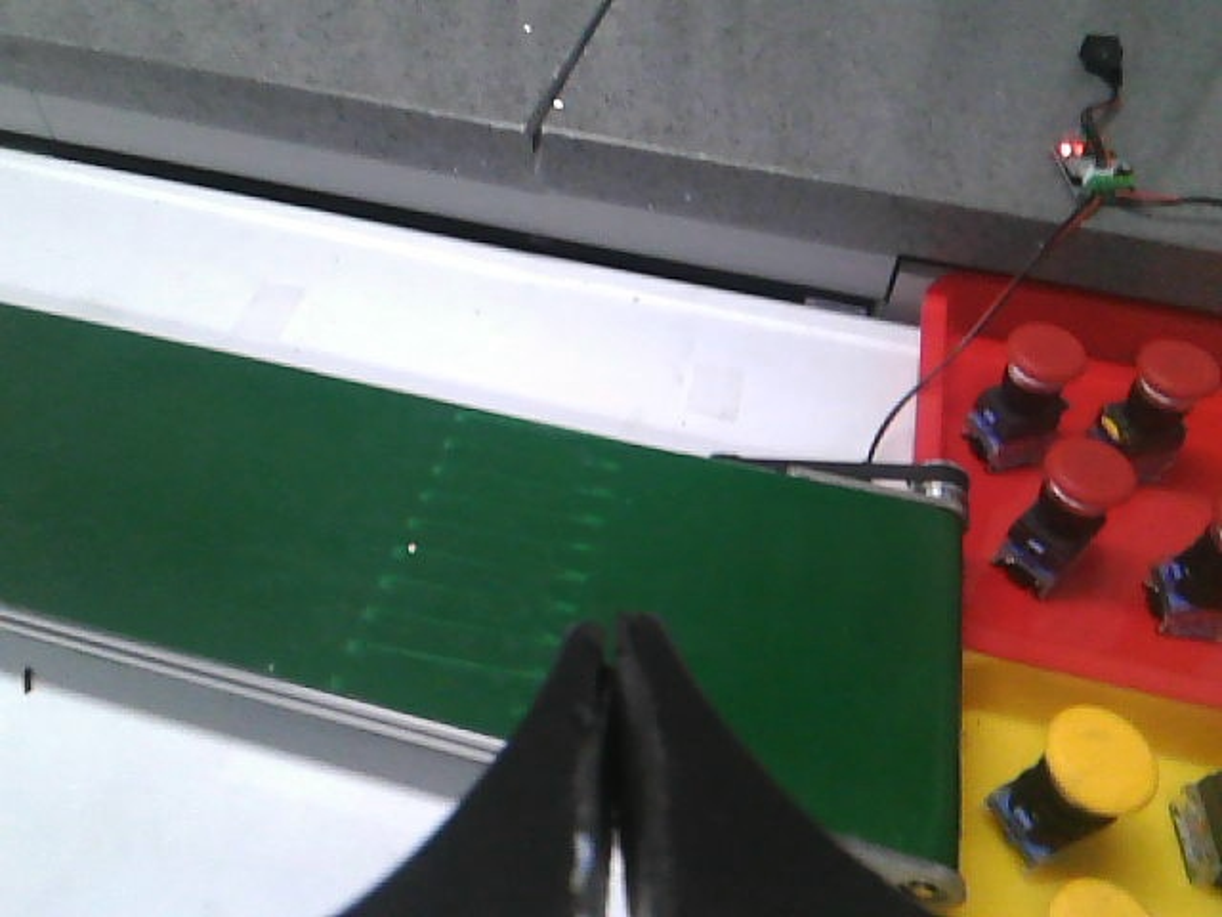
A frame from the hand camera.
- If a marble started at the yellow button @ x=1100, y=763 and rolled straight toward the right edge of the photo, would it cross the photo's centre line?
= no
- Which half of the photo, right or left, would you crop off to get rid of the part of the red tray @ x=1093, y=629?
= right
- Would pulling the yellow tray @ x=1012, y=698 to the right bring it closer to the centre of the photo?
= no
